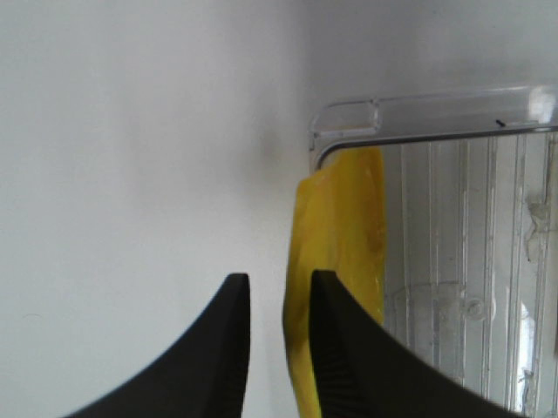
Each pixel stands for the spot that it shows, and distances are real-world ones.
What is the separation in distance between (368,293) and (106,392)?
133 mm

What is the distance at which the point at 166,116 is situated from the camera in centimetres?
18.0

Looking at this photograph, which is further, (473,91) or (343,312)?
(473,91)

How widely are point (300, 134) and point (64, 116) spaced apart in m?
0.099

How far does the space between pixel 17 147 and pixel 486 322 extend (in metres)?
0.220

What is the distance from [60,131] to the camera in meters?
0.184

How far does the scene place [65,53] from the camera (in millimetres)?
176

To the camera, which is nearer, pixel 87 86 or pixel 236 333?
pixel 236 333

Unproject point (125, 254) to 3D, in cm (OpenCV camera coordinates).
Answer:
(-6.9, 2.9, 19.6)

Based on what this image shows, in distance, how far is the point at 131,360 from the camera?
0.209 m

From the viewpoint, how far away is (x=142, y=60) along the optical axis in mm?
176

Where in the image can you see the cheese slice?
(341, 235)

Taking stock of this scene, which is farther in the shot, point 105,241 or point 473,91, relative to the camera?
point 105,241

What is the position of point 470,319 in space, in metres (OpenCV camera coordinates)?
(0.087, 0.058, 0.195)

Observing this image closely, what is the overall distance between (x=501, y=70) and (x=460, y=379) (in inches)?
5.45

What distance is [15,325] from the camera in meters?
0.207

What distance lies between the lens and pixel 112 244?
195 millimetres

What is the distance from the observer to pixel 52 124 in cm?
18.4
